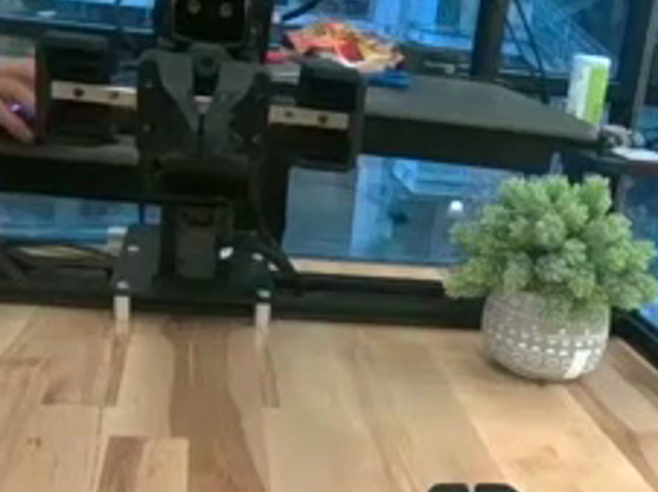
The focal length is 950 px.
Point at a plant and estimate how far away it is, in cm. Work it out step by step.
Location: (554, 248)
Edge pixels: (455, 240), (653, 253)
Size in the image = √((653 − 455)² + (253 − 240)²) = 198 px
True size ≈ 13.8 cm
Depth = focal length × true size / size in the image = 950 × 13.8 / 198 = 66.2 cm
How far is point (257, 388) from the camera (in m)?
0.610
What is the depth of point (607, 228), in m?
0.644
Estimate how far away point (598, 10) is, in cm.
354.3
